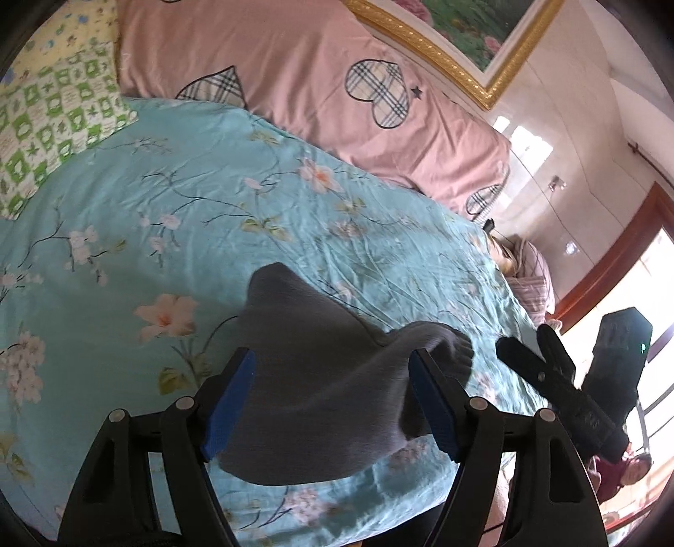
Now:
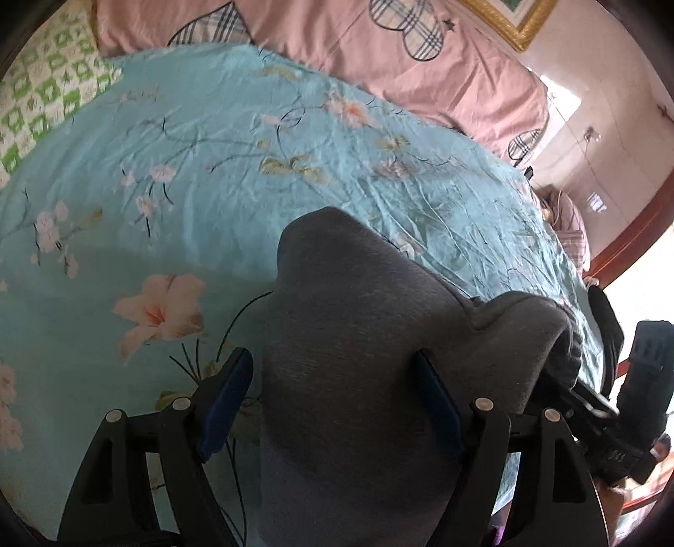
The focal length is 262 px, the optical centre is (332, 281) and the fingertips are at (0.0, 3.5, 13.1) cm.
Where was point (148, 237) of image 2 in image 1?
[160, 268]
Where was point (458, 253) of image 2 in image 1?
[390, 297]
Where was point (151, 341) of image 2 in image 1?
[160, 335]
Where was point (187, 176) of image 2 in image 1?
[188, 226]
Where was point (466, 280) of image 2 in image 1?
[393, 318]
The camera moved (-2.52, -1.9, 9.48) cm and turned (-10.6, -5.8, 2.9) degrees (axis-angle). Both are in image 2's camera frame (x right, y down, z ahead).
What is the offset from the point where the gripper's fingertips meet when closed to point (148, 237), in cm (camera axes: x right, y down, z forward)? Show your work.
In image 1: (160, 268)
Lens distortion: large, but it mostly cancels out here
Without the rotation = (160, 268) rotated by (10.6, 5.8, -2.9) degrees = (191, 228)
Parallax in x = 191 - 148 = 43 px
Pixels from centre = 191 - 332 = -141 px
Depth = (focal length × move right - pixels from centre × move ahead) / parallax = (262 × (-2.52) - (-141) × 9.48) / 43 = (-660.24 - (-1336.68)) / 43 = 676.44 / 43 = 15.7 cm
Right of the camera ≈ -13.7 cm
Down from the camera ≈ -3.3 cm
From the fingertips = (right, down, depth) - fingertips = (-13.7, -3.3, 15.7) - (0.0, 3.5, 13.1) = (-13.7, -6.8, 2.6) cm
Would the fingertips close on that exact spot? no
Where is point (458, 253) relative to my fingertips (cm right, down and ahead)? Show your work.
In image 1: (390, 297)
Lens distortion: too large to triangulate
Depth by eye ≈ 29.6 cm
Right of the camera ≈ 15.7 cm
Down from the camera ≈ -3.6 cm
From the fingertips = (right, down, depth) - fingertips = (15.7, -3.6, 29.6) - (0.0, 3.5, 13.1) = (15.7, -7.1, 16.5) cm
Would the fingertips close on that exact spot? no
